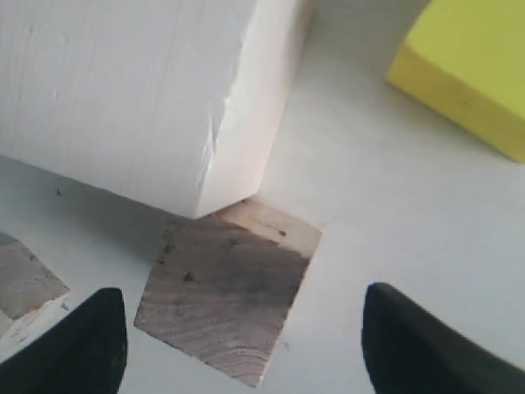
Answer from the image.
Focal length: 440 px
The gripper must shift which way to line up with the large pale wooden cube located at 149,101, left or right?
left

What is the depth gap between the gripper fingertips and the yellow cube located at 460,60, along the approach direction only?
about 17 millimetres

Along the gripper's pointing direction, how far is the fingertip plane from the large pale wooden cube located at 149,101?
about 13 millimetres

I'm aiming for the yellow cube located at 460,60: left or right from here?
right

